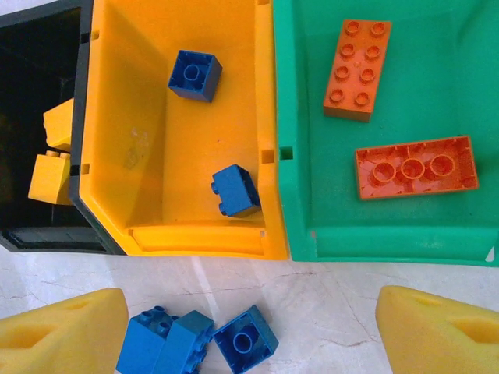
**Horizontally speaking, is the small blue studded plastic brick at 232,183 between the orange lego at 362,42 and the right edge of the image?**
no

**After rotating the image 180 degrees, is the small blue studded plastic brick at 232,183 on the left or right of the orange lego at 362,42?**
right

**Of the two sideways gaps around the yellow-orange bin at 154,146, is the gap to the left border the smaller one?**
yes

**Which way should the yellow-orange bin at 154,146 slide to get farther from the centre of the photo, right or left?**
left

